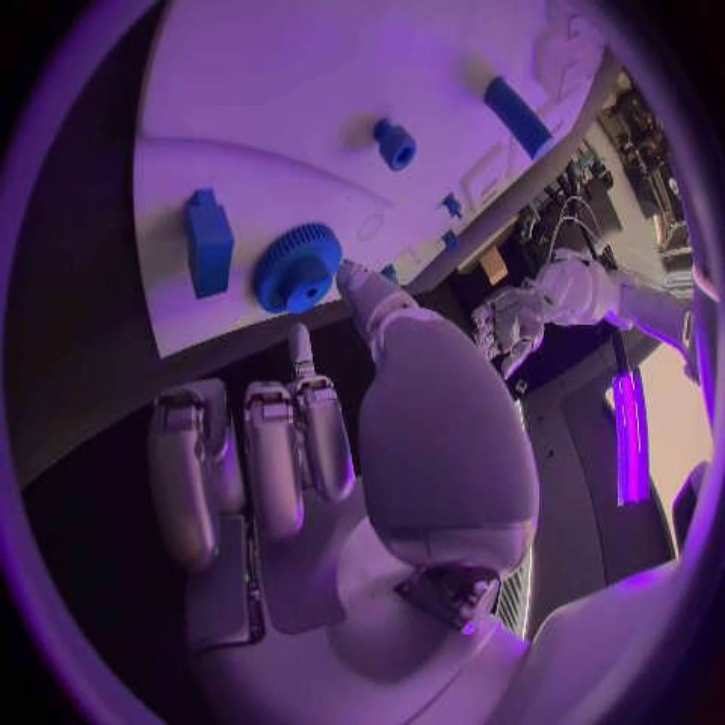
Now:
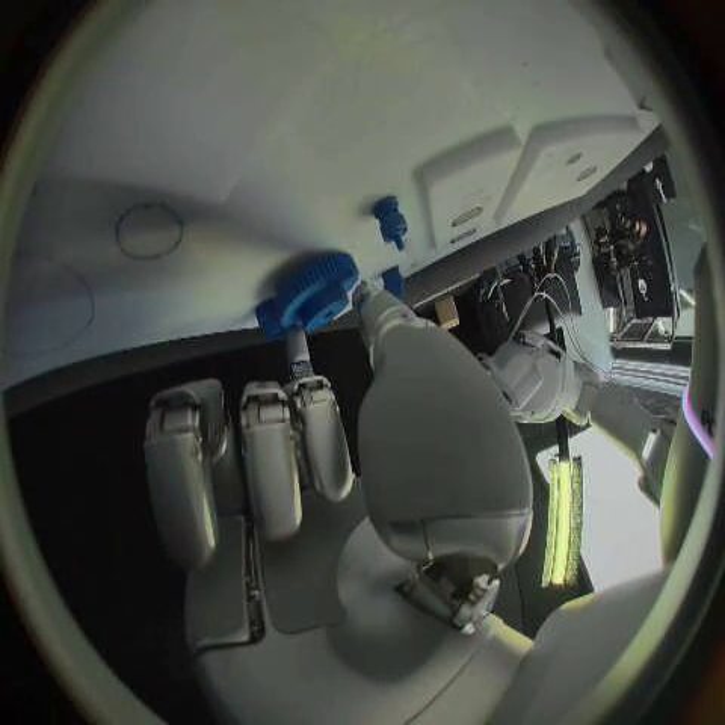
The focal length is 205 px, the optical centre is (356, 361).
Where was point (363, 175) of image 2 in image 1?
[440, 189]
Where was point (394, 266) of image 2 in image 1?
[451, 229]
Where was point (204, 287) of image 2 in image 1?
[366, 257]
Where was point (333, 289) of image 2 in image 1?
moved
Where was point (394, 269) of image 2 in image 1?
[451, 231]
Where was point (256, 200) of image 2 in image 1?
[403, 209]
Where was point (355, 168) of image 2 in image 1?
[438, 187]
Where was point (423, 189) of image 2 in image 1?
[464, 184]
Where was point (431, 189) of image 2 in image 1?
[468, 183]
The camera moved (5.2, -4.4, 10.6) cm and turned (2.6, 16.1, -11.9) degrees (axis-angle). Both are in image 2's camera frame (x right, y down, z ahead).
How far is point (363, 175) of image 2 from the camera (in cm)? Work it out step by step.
Same point in image 1: (440, 189)
Lens distortion: too large to triangulate
Depth by eye ≈ 7.2 cm
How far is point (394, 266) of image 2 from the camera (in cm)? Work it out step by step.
Same point in image 1: (451, 229)
Lens distortion: too large to triangulate
Depth by eye ≈ 19.8 cm
